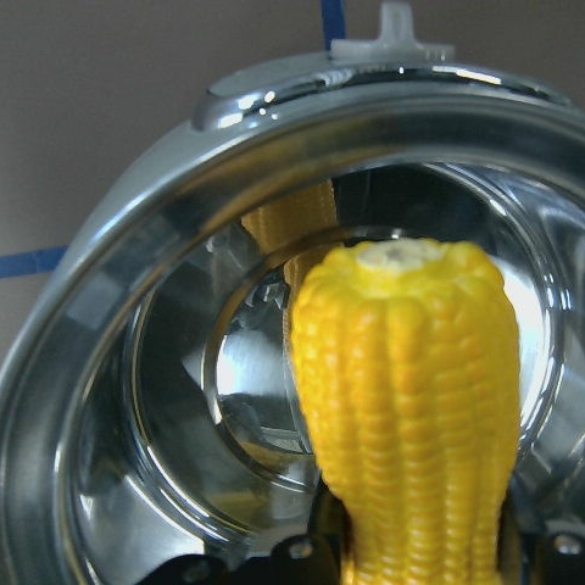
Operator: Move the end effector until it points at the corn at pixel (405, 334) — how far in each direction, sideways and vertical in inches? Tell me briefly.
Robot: Move 0.2 inches to the left and 2.1 inches up.
